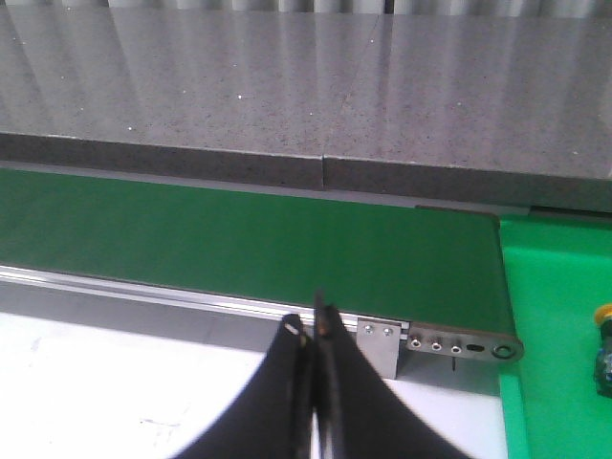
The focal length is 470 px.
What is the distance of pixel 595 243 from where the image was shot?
0.50 m

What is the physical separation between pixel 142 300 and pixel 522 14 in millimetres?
955

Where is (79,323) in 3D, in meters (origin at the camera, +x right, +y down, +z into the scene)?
(-0.215, 0.101, 0.458)

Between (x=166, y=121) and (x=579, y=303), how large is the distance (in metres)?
0.51

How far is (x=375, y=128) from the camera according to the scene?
0.57 metres

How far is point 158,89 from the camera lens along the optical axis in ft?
2.28

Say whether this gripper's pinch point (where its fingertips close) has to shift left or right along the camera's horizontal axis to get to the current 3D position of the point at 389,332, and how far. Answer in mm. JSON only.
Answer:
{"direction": "right", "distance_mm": 64}

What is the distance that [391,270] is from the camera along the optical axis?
40.5 cm

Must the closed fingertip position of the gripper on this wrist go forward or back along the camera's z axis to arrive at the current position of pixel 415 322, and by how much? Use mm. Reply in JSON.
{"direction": "forward", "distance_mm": 242}

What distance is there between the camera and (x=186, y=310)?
40.2 cm

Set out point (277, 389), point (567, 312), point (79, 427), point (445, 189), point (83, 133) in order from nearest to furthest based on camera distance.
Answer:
1. point (277, 389)
2. point (79, 427)
3. point (567, 312)
4. point (445, 189)
5. point (83, 133)

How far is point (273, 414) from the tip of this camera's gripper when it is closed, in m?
0.04

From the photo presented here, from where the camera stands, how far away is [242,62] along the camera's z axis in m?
0.79

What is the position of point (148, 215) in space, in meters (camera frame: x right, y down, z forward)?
(-0.156, -0.003, 0.476)

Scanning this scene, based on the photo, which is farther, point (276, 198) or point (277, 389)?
point (276, 198)

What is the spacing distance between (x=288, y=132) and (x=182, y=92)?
21.3 cm

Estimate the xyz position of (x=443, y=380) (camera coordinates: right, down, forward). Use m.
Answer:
(0.118, 0.136, 0.399)

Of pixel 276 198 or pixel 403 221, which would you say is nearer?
pixel 403 221

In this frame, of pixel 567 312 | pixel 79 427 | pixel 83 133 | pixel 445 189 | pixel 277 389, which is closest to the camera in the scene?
pixel 277 389

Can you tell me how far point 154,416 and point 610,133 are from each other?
0.56 metres

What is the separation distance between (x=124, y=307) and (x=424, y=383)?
294 millimetres

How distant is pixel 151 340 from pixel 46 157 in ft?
1.01

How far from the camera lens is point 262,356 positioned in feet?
1.39

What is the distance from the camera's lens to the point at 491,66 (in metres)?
0.74

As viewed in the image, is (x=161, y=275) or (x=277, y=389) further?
(x=161, y=275)

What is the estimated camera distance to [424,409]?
1.241ft

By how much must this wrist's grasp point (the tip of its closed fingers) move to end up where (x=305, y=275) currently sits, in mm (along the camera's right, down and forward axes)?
(-1, 17, 286)
